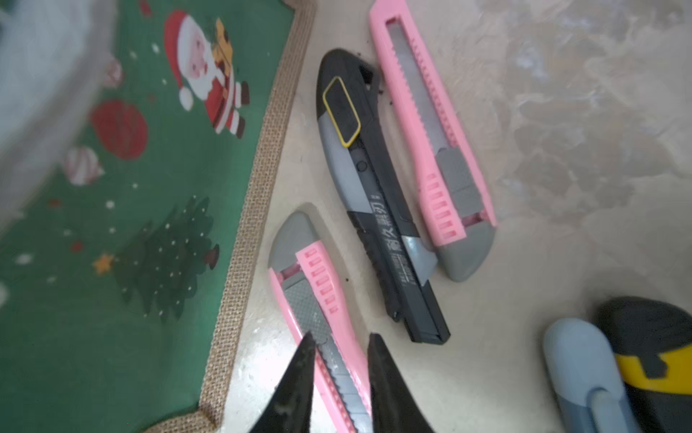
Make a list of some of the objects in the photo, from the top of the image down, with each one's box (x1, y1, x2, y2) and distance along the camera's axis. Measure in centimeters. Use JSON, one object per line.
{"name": "pink utility knife", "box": [369, 0, 497, 281], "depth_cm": 12.6}
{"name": "green christmas placemat", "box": [0, 0, 314, 433], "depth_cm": 8.4}
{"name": "black utility knife", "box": [316, 49, 450, 344], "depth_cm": 13.0}
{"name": "pink utility knife", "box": [269, 211, 373, 433], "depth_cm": 12.9}
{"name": "gray plastic tool", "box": [269, 211, 373, 433], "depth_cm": 13.5}
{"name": "gray plastic tool", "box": [543, 318, 640, 433], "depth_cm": 11.4}

